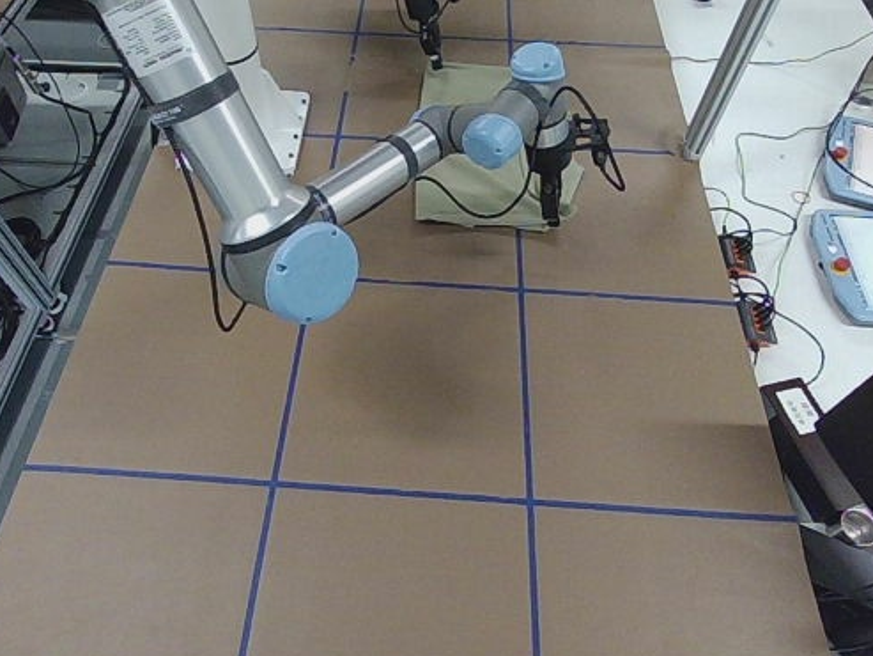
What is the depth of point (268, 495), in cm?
100.8
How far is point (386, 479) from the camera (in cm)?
102.4
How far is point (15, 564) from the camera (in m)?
0.95
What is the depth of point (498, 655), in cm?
88.6
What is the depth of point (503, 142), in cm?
91.5
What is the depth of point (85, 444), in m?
1.06
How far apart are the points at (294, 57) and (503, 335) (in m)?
0.93
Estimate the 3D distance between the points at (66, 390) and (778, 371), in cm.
129.8
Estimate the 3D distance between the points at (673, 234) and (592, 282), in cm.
22.0
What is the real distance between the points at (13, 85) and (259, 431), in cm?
219.1
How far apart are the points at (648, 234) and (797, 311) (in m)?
0.35
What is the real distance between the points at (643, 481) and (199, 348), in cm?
77.5
